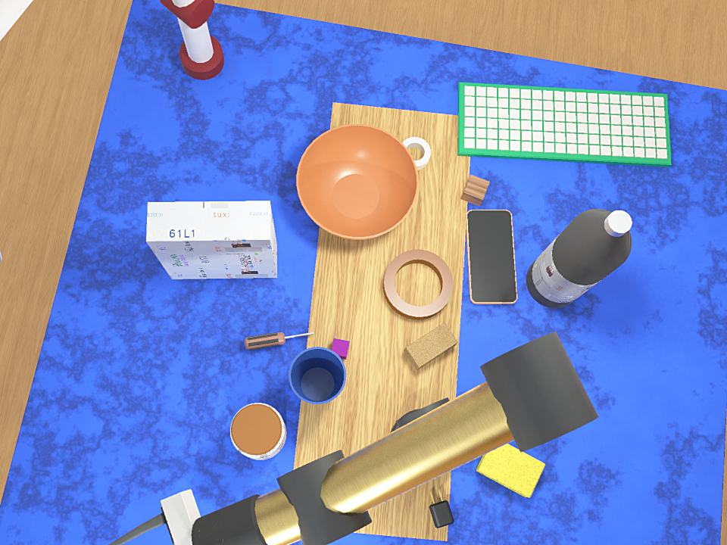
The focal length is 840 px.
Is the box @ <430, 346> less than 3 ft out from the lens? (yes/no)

no

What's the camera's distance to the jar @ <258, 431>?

3.8 ft

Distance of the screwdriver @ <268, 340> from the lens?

4.2 ft

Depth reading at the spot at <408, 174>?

4.4 ft

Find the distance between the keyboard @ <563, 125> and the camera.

4.6 ft

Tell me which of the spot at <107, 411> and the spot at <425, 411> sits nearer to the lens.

the spot at <425, 411>

